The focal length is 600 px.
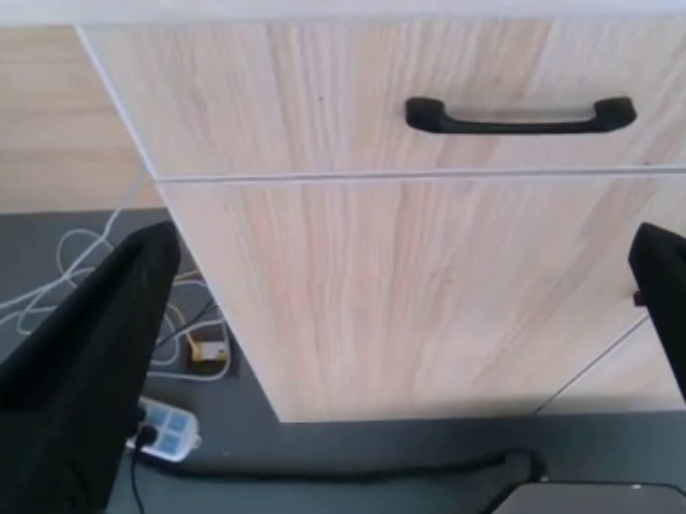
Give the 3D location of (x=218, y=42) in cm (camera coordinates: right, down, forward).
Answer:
(-6.0, -10.5, 30.2)

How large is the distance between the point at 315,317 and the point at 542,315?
0.781 feet

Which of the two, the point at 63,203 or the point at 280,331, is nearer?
the point at 280,331

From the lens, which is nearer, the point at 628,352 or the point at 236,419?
the point at 628,352

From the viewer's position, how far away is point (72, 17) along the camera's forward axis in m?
0.286

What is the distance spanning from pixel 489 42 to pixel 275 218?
0.205 m

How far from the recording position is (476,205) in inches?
17.36

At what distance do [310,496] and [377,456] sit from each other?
132 mm

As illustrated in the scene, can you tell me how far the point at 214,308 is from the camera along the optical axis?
3.777ft

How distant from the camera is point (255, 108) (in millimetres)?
344

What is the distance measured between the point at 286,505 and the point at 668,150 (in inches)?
33.67

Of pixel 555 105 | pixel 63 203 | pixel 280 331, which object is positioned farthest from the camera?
pixel 63 203

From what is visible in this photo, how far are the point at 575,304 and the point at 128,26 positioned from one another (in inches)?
19.33

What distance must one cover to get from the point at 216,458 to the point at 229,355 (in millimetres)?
178

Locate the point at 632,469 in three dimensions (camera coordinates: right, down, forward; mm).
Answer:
(503, 369, 1042)

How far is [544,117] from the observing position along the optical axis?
0.357 m

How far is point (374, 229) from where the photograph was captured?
0.467m

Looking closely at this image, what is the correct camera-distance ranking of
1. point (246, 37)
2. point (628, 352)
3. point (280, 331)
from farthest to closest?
1. point (628, 352)
2. point (280, 331)
3. point (246, 37)

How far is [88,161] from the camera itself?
1.118 m

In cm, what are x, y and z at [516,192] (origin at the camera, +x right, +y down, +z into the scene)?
(12.3, -4.5, 42.7)

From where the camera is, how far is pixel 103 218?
123.6cm

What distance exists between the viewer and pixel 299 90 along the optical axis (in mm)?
333
